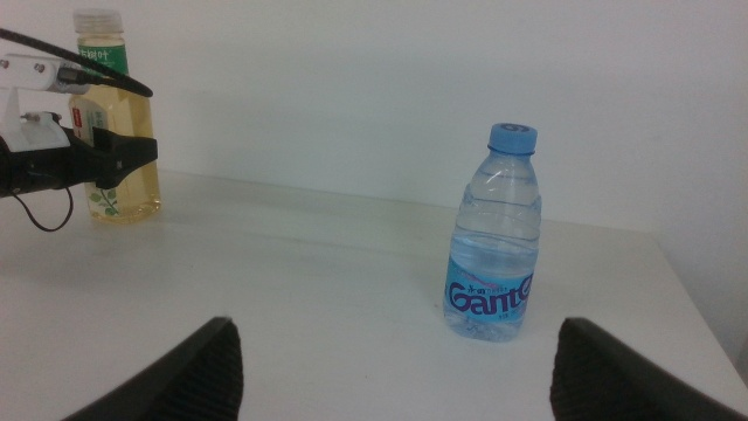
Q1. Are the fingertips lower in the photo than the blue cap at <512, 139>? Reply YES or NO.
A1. YES.

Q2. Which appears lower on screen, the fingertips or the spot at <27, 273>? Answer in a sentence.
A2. The fingertips are lower in the photo.

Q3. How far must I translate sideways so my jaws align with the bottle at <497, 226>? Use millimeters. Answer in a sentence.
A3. The arm's lateral step to align the jaws with the bottle at <497, 226> is 79 mm right.

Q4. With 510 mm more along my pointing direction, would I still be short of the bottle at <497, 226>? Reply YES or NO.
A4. NO

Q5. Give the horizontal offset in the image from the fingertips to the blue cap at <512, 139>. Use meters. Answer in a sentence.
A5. The left/right displacement of the blue cap at <512, 139> relative to the tool tip is 0.084 m right.

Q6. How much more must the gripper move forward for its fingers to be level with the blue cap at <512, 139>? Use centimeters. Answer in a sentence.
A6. Ignoring sideways offset, the blue cap at <512, 139> is ahead of the fingertips along the gripper's axis by 24.3 cm.

